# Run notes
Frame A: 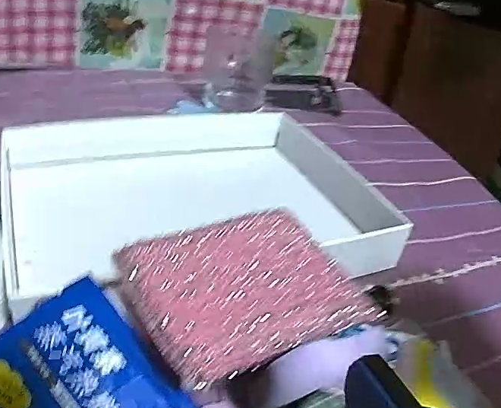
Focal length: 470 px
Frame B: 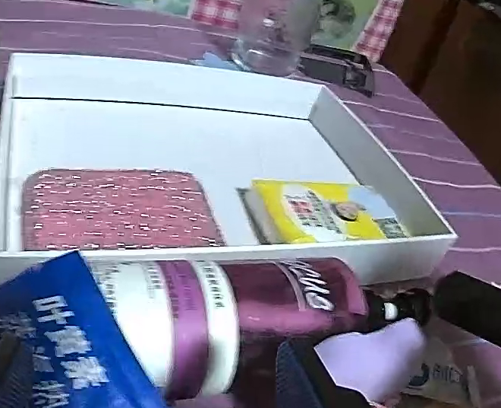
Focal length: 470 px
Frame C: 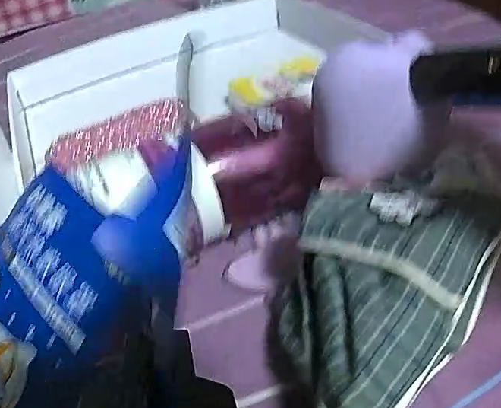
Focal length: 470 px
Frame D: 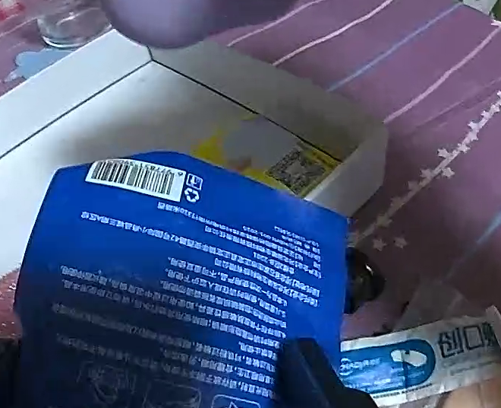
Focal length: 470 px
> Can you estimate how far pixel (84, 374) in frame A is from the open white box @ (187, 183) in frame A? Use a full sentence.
As the crow flies, the open white box @ (187, 183) in frame A to pixel (84, 374) in frame A is 239 mm.
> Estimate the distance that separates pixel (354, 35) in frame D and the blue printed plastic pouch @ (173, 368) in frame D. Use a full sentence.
The actual distance between pixel (354, 35) in frame D and the blue printed plastic pouch @ (173, 368) in frame D is close to 285 mm.
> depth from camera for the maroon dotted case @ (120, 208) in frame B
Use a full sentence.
Seen from the camera, the maroon dotted case @ (120, 208) in frame B lies at a depth of 234 mm.
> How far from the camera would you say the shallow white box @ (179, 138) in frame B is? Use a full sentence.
The shallow white box @ (179, 138) in frame B lies at roughly 337 mm from the camera.
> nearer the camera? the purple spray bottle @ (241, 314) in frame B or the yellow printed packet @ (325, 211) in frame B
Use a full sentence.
Between the purple spray bottle @ (241, 314) in frame B and the yellow printed packet @ (325, 211) in frame B, the lens is nearest to the purple spray bottle.
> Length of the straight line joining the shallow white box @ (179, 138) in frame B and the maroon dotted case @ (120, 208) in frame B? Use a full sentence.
The 3D distance between the shallow white box @ (179, 138) in frame B and the maroon dotted case @ (120, 208) in frame B comes to 116 mm.
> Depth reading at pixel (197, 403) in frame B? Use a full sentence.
The camera sees pixel (197, 403) in frame B at a depth of 186 mm.
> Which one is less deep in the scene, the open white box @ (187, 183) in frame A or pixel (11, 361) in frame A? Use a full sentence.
Between the open white box @ (187, 183) in frame A and pixel (11, 361) in frame A, the one more in the foreground is pixel (11, 361) in frame A.
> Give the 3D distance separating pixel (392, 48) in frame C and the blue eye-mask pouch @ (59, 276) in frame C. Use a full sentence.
The estimated distance from the blue eye-mask pouch @ (59, 276) in frame C to pixel (392, 48) in frame C is 159 mm.
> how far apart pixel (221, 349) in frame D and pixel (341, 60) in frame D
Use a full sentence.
As the crow flies, pixel (221, 349) in frame D to pixel (341, 60) in frame D is 241 mm.
